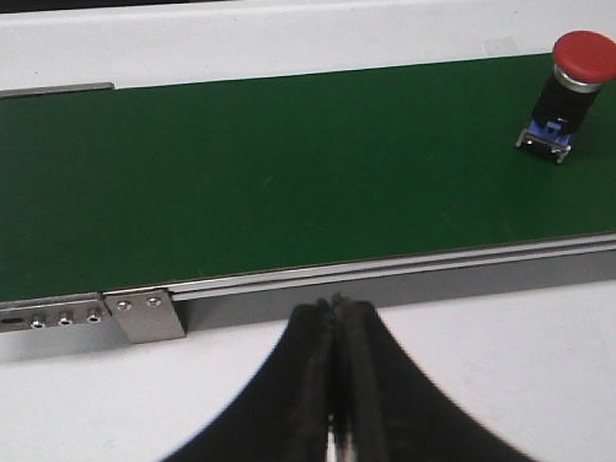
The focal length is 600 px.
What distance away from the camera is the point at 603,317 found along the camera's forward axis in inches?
15.56

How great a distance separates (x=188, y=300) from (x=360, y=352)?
0.318 meters

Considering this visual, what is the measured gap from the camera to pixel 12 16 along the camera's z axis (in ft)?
1.751

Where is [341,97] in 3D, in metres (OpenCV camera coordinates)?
(0.022, -0.089, 0.399)

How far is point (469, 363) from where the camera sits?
38.1 cm

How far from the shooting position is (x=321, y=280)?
345 millimetres

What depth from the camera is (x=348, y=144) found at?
379 mm

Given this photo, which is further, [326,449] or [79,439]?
[79,439]

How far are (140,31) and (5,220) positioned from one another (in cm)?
24.5

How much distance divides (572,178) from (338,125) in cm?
14.8

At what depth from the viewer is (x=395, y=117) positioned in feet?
1.281

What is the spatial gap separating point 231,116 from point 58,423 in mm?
210

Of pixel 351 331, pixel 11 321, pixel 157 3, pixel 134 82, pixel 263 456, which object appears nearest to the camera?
pixel 263 456

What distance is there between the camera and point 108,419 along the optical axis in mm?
363

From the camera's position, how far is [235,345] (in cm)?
38.6

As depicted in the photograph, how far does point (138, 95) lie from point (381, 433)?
36.6 centimetres

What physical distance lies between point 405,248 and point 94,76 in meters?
0.310

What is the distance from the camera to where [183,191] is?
36.1 centimetres

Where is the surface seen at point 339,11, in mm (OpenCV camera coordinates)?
(29, -201, 544)

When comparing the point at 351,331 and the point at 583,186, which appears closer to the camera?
the point at 351,331

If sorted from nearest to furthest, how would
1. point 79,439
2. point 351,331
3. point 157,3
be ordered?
point 351,331 < point 79,439 < point 157,3

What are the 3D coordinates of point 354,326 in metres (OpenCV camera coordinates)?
(0.008, 0.016, 0.104)

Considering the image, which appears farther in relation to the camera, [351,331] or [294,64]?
[294,64]
